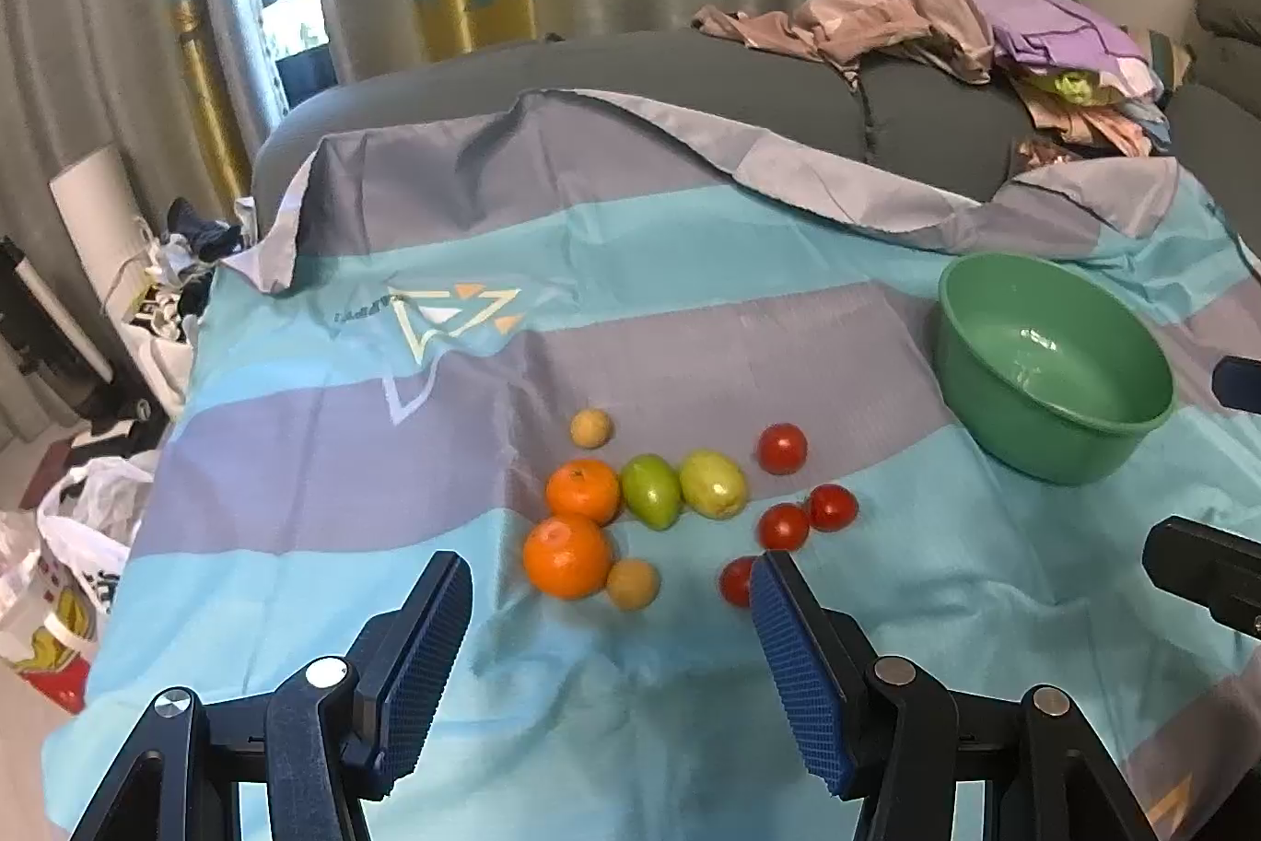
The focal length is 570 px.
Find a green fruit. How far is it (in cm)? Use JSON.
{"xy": [652, 490], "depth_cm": 31.5}
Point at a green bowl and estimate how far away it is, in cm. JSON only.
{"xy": [1056, 378], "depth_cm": 37.2}
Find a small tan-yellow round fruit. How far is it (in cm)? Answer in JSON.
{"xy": [631, 586], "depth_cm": 28.0}
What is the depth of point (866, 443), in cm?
34.0
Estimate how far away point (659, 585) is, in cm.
29.6
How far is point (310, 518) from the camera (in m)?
0.343
